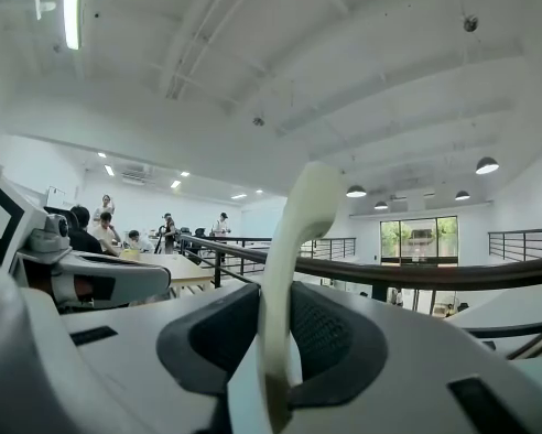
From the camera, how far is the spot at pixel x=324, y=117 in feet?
10.5
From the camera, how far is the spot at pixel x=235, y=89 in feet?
8.4
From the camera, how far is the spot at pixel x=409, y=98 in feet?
7.0
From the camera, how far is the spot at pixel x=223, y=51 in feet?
5.7
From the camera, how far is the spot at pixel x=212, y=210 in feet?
20.0
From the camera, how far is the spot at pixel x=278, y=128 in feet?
12.5
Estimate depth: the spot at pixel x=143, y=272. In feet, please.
0.4
